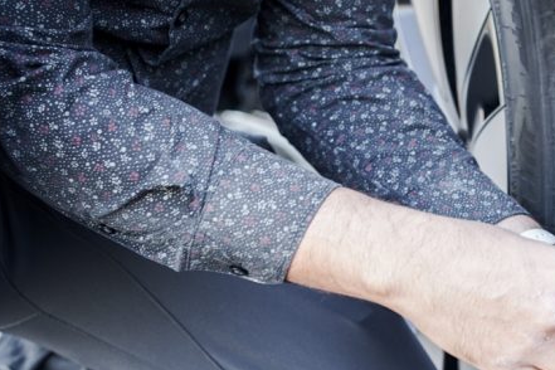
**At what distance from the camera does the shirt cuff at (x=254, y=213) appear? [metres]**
1.321 metres.

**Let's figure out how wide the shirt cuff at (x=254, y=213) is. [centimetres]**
9.1 centimetres.

